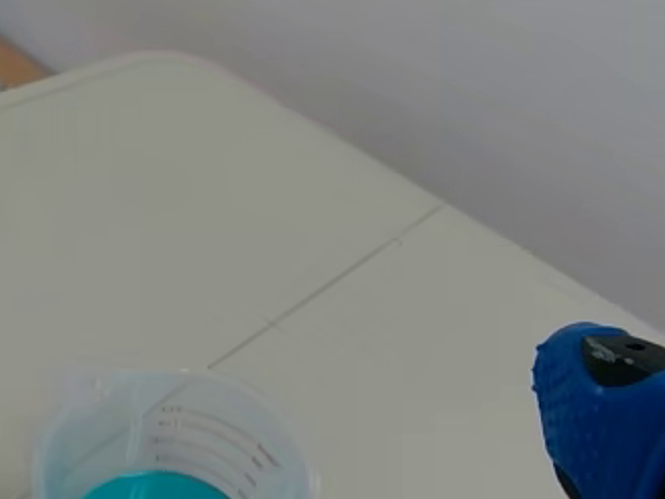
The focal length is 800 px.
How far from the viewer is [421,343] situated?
17.56 inches

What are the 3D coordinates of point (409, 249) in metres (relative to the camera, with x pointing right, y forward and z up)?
(0.048, 0.506, -0.001)

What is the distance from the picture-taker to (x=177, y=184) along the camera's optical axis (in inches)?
20.14

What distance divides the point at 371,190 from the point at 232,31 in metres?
0.324

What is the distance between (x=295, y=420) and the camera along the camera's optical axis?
0.386 metres

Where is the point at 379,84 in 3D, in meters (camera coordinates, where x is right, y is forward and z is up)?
(0.040, 0.717, 0.142)

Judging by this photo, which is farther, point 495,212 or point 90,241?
point 495,212

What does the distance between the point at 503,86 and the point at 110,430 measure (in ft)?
1.521

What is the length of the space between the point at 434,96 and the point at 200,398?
1.508 ft

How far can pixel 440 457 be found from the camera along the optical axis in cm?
38.7

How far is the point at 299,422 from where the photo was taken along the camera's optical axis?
385 millimetres

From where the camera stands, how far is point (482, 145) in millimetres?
679

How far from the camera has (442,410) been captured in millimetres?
411

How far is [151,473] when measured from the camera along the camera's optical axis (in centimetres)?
30.3

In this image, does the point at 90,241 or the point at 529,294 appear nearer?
the point at 90,241

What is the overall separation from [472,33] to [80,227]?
35.2 cm

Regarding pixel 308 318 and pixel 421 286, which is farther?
pixel 421 286

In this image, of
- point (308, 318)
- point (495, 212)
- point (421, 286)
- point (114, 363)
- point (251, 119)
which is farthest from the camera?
point (495, 212)

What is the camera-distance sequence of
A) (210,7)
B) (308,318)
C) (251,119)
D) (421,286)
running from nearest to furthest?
(308,318), (421,286), (251,119), (210,7)

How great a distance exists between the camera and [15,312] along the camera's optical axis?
0.400 meters

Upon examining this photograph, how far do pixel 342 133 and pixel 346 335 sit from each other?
14.03 inches

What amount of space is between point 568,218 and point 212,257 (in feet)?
1.065

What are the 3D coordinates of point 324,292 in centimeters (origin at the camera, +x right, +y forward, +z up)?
(-0.5, 46.1, -2.5)
